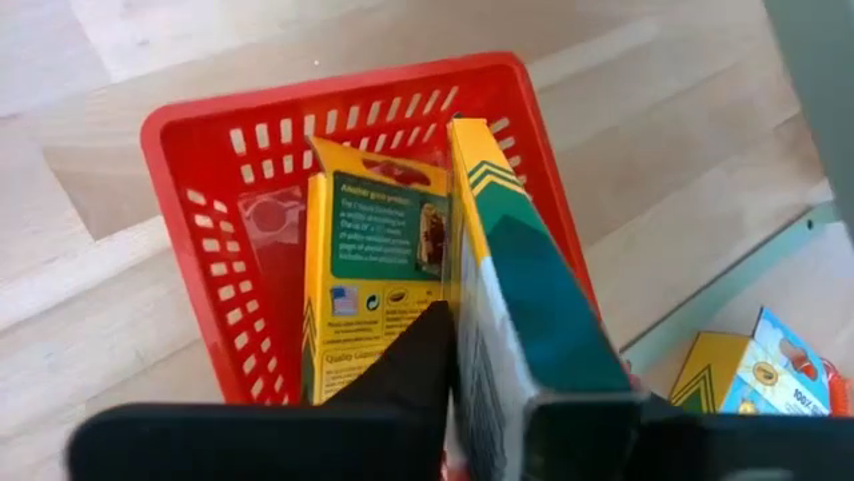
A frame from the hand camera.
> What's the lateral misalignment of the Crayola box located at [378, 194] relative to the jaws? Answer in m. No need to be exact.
left by 0.03
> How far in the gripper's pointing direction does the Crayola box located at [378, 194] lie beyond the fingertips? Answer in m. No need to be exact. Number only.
0.04
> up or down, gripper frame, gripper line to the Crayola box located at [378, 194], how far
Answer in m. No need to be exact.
up by 0.02
